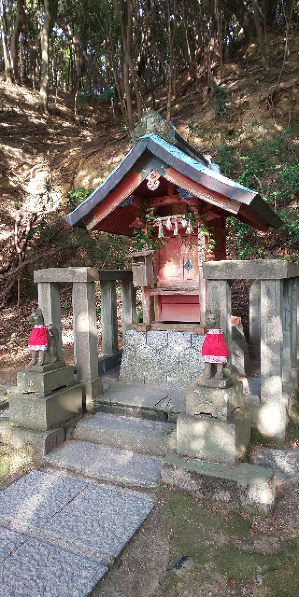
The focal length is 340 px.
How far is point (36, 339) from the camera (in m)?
4.36
